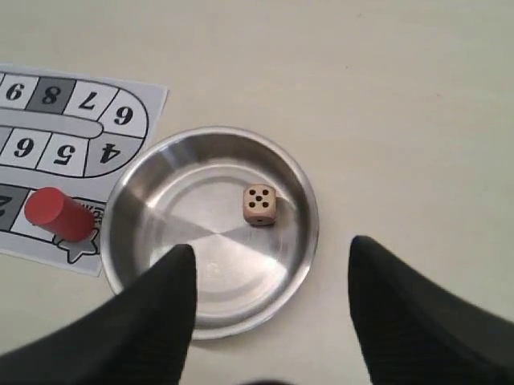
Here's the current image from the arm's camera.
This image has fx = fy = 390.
the die at <259, 196> depth (from camera): 34.2 cm
width (the die at <259, 196>): 2.7 cm
